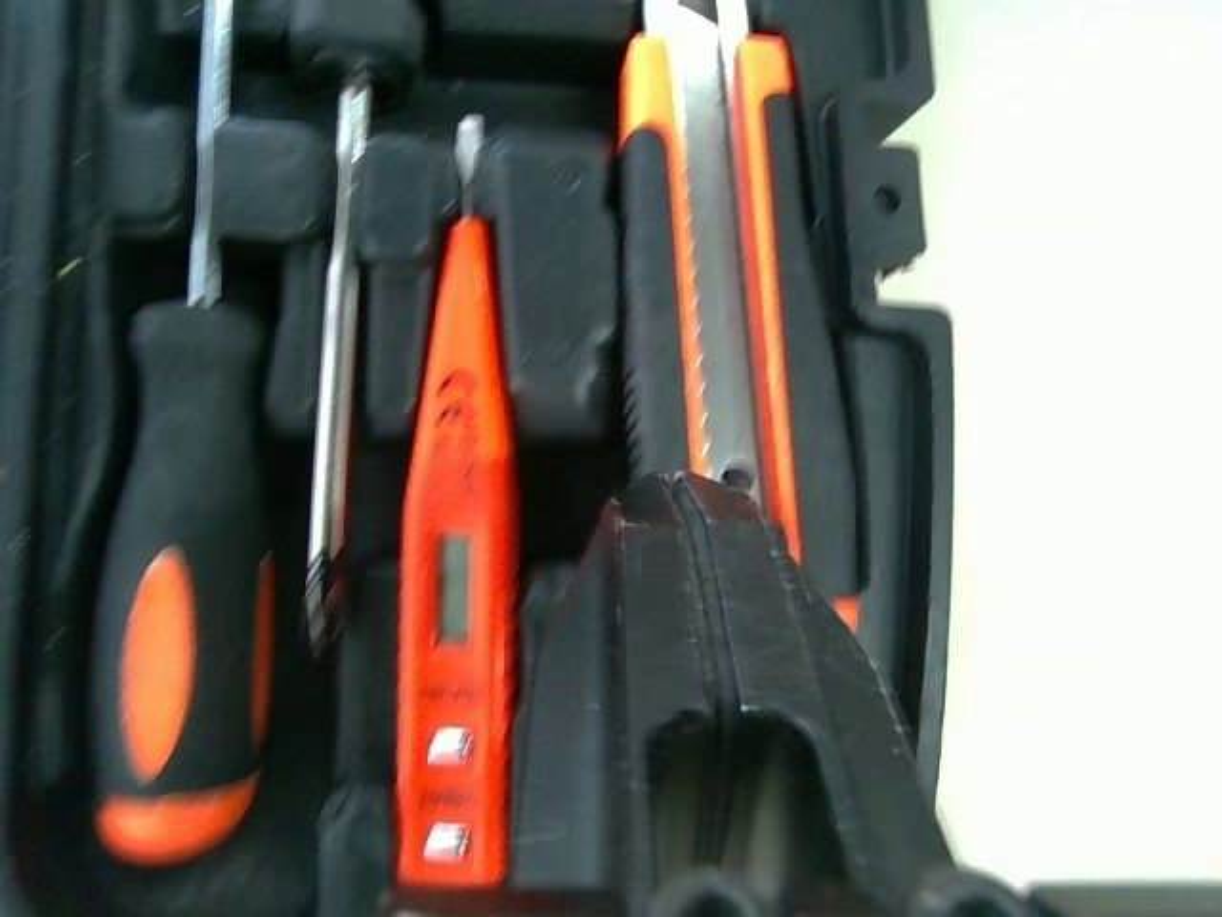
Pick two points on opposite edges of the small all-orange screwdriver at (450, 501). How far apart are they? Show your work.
True span: about 1.7 cm
Edge pixels: (405, 500), (516, 503)
Span in the image = sqrt((516 - 405)^2 + (503 - 500)^2) = 111 px
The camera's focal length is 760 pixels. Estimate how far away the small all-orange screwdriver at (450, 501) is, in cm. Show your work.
Depth = focal length * true span / span in the image = 760 * 1.7 / 111 = 11.6 cm
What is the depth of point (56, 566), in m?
0.108
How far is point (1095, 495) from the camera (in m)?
0.153
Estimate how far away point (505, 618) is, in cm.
11.5
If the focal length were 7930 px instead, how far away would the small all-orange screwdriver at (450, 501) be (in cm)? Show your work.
Depth = focal length * true span / span in the image = 7930 * 1.7 / 111 = 121.5 cm
